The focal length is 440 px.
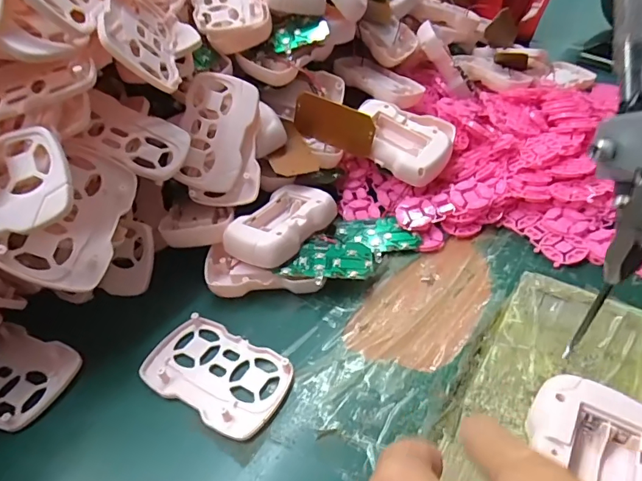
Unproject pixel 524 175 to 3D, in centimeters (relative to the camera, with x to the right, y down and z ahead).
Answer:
(17.4, -5.5, 37.9)

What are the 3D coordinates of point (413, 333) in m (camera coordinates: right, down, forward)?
(0.060, 0.061, 0.287)

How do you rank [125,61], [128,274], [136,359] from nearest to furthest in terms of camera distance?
1. [125,61]
2. [136,359]
3. [128,274]

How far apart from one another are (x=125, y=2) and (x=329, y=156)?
0.180 metres

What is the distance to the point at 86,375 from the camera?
0.906 feet

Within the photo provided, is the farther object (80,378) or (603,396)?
(80,378)

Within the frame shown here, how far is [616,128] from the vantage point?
13.7 centimetres

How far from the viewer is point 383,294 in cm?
31.6

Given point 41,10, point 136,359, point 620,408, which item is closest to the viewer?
point 620,408

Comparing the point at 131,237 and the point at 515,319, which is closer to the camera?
the point at 515,319

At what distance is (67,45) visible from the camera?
0.787 ft

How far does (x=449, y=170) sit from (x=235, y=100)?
7.40 inches

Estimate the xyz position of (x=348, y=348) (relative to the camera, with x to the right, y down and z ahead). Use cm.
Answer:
(1.8, 6.8, 28.0)

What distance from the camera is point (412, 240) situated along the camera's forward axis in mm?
348

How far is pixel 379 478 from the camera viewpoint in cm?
11.9

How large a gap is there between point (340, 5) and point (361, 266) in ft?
0.731

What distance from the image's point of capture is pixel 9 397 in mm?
260

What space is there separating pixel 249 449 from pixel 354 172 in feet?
0.808

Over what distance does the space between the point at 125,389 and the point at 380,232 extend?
21.0 centimetres

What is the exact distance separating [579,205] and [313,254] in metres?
0.219

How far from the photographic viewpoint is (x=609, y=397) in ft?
0.653

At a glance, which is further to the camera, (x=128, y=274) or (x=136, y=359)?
(x=128, y=274)

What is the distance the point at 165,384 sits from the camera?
0.861 ft
